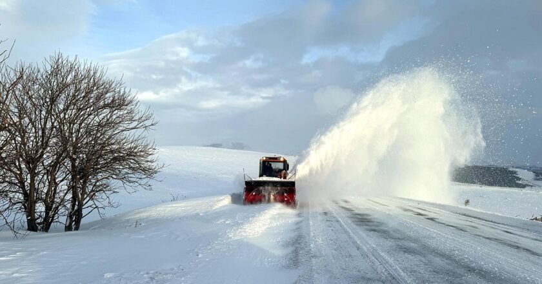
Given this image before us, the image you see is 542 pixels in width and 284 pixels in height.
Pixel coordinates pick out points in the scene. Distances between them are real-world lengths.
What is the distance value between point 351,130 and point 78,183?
19.6 metres

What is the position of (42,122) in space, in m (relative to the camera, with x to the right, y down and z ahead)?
(-6.89, -0.57, 9.16)

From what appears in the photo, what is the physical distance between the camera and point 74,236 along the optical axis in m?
7.58

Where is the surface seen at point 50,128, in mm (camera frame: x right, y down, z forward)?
(-6629, -397, 9125)

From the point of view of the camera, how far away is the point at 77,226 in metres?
10.9

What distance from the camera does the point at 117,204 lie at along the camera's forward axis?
20359 millimetres

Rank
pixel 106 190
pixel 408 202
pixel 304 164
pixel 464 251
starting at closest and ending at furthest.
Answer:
pixel 464 251
pixel 106 190
pixel 408 202
pixel 304 164

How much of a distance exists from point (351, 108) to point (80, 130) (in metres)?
20.7

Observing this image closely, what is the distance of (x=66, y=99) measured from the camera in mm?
9398

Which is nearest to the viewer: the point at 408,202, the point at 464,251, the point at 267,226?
the point at 464,251

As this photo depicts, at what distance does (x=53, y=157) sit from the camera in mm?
9219

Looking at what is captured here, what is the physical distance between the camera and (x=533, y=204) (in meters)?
27.8

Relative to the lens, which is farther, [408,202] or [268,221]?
[408,202]

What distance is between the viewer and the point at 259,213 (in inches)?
443

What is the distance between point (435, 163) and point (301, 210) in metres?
21.0

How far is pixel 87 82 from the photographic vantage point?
9.74m

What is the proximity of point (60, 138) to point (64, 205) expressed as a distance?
2.49 m

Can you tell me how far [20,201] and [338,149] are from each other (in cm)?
1957

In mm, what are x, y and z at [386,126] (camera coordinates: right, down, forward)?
(10185, -1333, 26750)

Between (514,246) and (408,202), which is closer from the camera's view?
(514,246)

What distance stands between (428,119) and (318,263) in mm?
25676

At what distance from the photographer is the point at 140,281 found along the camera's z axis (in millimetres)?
4254

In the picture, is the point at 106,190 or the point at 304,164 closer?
the point at 106,190
